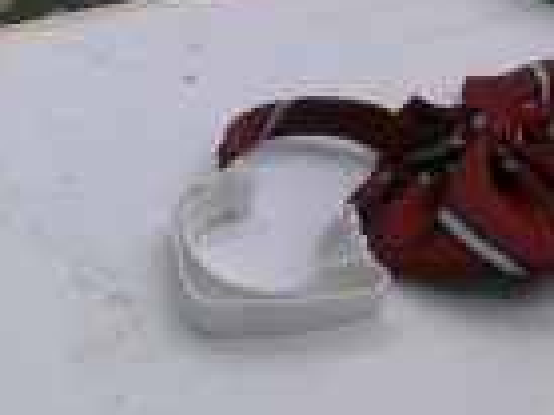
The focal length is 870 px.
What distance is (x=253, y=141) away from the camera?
0.929 feet

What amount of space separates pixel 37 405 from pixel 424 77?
0.212m

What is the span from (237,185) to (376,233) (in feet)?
0.140

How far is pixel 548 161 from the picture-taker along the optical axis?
245 mm

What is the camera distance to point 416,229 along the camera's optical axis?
23.2 centimetres

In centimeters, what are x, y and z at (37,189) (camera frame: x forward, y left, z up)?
(26.4, 7.5, 0.6)

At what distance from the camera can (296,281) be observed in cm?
22.6

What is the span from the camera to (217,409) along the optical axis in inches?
7.39

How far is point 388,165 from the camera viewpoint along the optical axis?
10.82 inches

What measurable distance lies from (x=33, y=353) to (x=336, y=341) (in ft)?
0.232

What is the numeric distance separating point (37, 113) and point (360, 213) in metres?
0.136

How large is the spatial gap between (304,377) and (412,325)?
31mm

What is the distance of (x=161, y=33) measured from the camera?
38.3cm

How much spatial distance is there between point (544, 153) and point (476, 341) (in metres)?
0.067

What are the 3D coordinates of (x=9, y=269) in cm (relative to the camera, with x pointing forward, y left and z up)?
(22.7, 7.2, -1.7)

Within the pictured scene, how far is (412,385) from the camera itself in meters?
0.197

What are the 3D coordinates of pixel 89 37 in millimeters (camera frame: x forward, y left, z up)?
(380, 85, 77)

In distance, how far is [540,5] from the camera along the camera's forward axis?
41.1cm
